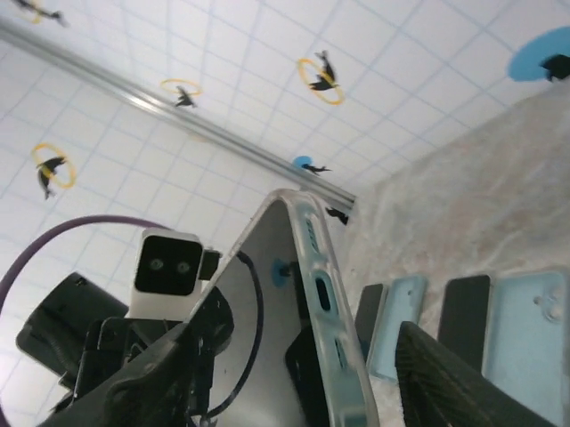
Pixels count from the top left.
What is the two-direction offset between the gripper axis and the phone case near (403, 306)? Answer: 159 mm right, 266 mm down
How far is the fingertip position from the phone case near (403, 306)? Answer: 448 mm
